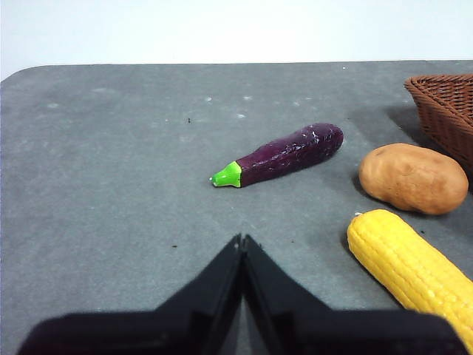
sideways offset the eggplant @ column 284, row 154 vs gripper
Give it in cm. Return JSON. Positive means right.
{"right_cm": 4.6}
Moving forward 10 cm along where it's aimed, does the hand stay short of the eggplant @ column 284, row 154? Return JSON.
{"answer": true}
